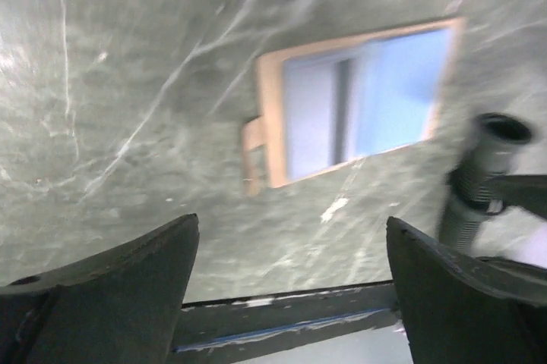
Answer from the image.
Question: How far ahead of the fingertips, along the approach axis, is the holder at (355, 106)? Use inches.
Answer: 4.5

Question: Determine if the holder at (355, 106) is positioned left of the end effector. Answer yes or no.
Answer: no

